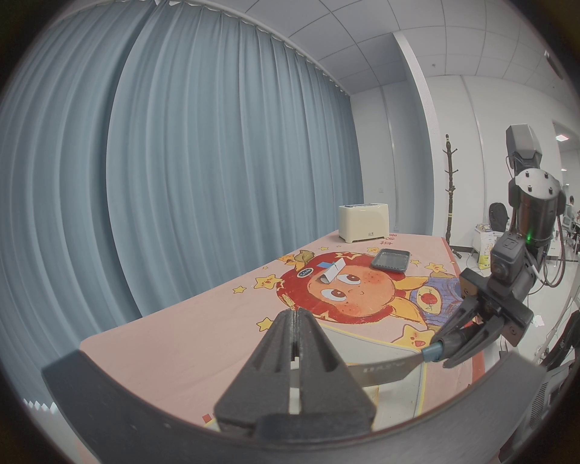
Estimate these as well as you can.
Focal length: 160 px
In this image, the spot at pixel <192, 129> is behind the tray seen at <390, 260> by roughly 253 millimetres.
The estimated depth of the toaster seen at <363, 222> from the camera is 644 millimetres.
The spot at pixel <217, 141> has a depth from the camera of 813 millimetres.
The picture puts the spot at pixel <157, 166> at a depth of 597 millimetres.
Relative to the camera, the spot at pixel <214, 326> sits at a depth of 262 millimetres.
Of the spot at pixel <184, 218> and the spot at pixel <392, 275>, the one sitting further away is the spot at pixel <184, 218>.
